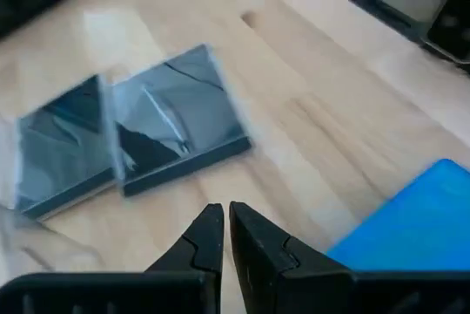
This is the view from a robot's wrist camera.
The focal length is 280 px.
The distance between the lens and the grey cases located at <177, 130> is 0.269 metres.
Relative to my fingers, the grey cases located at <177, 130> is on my left.
